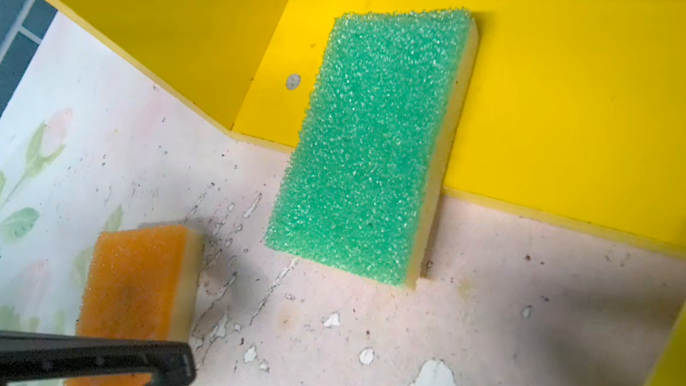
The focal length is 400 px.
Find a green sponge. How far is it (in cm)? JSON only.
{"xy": [357, 198], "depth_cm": 16.2}
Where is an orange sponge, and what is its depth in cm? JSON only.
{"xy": [138, 303], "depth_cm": 21.9}
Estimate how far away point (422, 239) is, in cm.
16.1
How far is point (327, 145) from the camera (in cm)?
17.3
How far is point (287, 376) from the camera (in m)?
0.193
